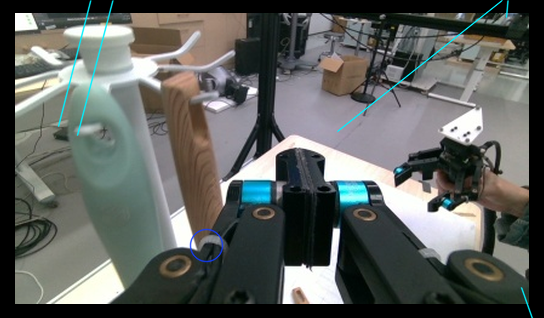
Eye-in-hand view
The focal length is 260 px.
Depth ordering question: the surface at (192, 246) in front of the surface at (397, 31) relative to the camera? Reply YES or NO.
YES
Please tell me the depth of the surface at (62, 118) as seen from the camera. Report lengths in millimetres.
1616
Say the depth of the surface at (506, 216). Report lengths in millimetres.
467
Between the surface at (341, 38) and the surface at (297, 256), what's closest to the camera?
surface at (297, 256)
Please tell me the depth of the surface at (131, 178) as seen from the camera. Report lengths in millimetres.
96
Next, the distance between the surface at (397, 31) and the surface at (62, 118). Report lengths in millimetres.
3660
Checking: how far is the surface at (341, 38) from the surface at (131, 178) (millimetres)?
5529
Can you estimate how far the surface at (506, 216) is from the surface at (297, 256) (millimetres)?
565
